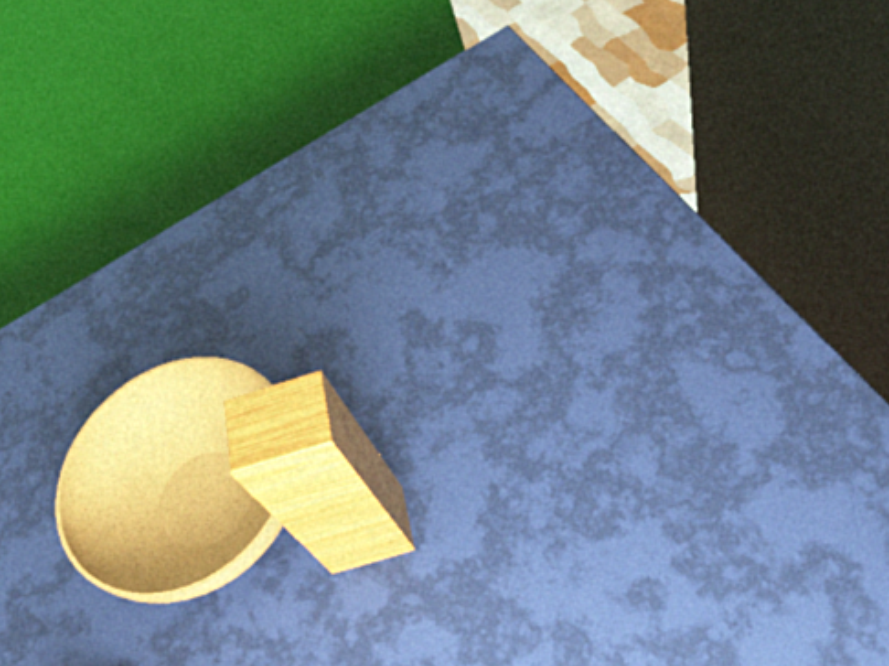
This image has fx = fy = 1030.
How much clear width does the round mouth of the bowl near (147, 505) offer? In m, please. Approximately 0.168 metres
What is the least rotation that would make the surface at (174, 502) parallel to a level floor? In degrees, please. Approximately 0°
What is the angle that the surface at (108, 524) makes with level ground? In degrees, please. Approximately 36°
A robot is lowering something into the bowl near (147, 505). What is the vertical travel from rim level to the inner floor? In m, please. Approximately 0.050 metres
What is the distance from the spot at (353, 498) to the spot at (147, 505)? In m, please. Approximately 0.214 metres
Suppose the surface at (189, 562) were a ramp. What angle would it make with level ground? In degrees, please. Approximately 24°
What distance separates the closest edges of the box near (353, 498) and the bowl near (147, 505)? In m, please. Approximately 0.005 metres
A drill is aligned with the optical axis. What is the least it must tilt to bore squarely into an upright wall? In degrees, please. Approximately 56°
